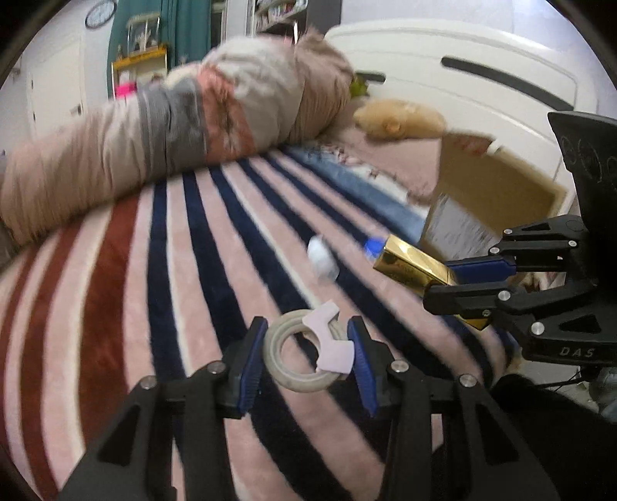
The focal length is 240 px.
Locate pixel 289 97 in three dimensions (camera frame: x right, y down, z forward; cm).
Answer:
(-4.5, -39.4, 47.0)

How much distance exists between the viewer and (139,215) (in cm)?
35.8

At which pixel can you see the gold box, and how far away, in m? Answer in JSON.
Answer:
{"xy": [417, 268], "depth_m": 0.129}

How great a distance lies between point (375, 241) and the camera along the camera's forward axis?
30.1cm

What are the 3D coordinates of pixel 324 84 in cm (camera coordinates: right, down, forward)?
(4.4, -47.2, 50.4)

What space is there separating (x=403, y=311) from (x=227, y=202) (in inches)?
12.96

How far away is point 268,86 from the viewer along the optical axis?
1.407 feet

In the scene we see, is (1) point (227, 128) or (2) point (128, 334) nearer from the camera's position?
(2) point (128, 334)

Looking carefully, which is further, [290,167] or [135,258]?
[290,167]

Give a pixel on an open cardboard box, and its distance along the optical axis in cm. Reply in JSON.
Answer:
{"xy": [490, 200], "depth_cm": 18.7}

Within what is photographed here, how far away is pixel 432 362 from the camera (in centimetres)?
18.7

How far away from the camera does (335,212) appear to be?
374mm

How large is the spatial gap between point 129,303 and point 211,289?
10.7 centimetres

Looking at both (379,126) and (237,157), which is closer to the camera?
(379,126)

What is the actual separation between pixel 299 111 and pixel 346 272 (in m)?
0.493

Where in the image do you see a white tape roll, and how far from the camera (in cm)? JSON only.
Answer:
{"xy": [287, 353], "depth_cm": 19.6}

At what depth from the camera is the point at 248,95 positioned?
426 millimetres

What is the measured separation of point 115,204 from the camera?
38.7 cm

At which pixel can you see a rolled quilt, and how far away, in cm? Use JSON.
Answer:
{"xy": [174, 127], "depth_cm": 39.2}

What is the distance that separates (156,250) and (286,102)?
44.6 centimetres

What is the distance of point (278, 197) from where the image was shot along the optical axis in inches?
16.10
